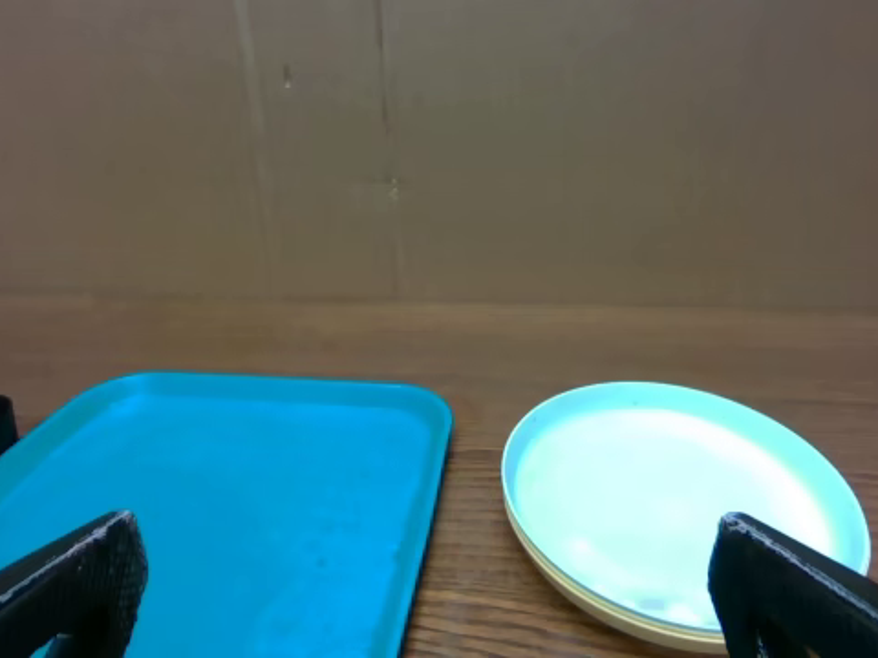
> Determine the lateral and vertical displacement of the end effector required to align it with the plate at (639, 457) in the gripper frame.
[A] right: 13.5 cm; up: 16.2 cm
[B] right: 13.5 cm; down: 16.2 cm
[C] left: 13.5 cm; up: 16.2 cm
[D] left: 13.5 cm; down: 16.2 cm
[B]
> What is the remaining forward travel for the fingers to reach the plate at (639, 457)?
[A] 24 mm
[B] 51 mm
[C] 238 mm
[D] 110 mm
[C]
